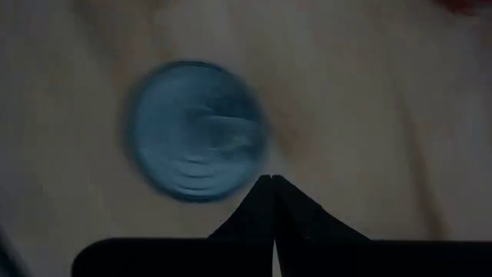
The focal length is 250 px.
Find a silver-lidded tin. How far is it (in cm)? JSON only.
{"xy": [195, 131], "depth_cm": 14.8}
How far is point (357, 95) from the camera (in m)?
0.169
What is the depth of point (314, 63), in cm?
16.5
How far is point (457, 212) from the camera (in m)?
0.186
